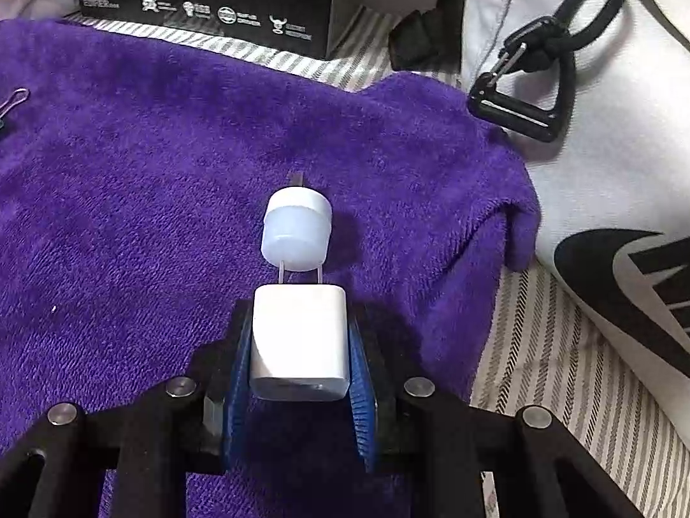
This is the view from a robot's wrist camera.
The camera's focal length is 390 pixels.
In a right-to-left scan of the image, is the purple towel located at (139, 226) met after or before the midpoint?
Answer: after
Which side of the image centre has room free of the purple towel located at (139, 226), right or left?
Answer: right
